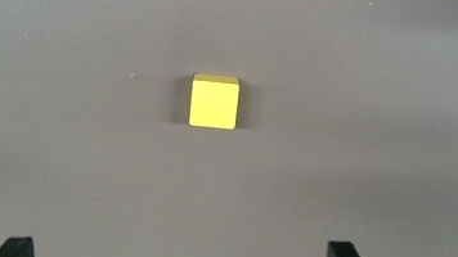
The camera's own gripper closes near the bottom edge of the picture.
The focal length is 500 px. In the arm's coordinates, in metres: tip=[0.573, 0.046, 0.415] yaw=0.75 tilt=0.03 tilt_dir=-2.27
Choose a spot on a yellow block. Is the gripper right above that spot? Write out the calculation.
Yellow block: at (215, 102)
Where the gripper would land: (213, 86)
Error right in the picture ≈ 0.002 m
Error up in the picture ≈ -0.017 m
Picture right, in the arm's axes = (cos(yaw), sin(yaw)) = (cos(0.75), sin(0.75)) = (0.732, 0.682)
Picture up, in the arm's axes = (-sin(yaw), cos(yaw)) = (-0.682, 0.732)
Move = error right * picture right + error up * picture up = 0.002 * (0.732, 0.682) + (-0.017) * (-0.682, 0.732) = (0.013, -0.011) m
New position = tip + move = (0.573, 0.046) + (0.013, -0.011) = (0.586, 0.035) m
Length of the move = sqrt(0.013^2 + (-0.011)^2) = 0.017 m
Lined up (within 0.02 m)? 0.017 < 0.02, so yes
